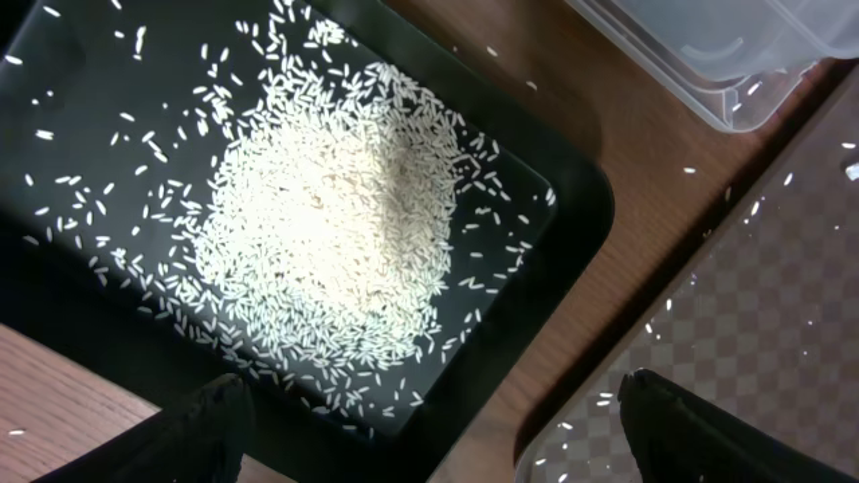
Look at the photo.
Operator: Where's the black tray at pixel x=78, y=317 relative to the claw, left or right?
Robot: left
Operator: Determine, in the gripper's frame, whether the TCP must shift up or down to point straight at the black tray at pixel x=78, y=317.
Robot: down
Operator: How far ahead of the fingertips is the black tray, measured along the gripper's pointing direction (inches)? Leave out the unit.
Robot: 3.4
